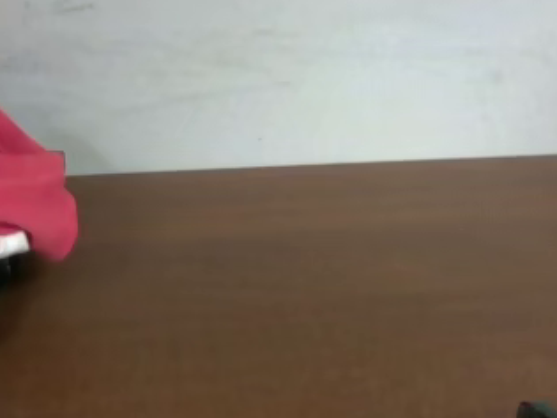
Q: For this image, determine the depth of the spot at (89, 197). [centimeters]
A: approx. 55.7 centimeters
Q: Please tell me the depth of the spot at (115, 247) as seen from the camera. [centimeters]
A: approx. 47.7 centimeters
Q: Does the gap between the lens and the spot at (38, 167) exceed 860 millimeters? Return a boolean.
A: false
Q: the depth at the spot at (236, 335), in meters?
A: approx. 0.384 meters
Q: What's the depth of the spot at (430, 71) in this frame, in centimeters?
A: approx. 64.8 centimeters
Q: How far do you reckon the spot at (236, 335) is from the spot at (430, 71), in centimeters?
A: approx. 40.4 centimeters
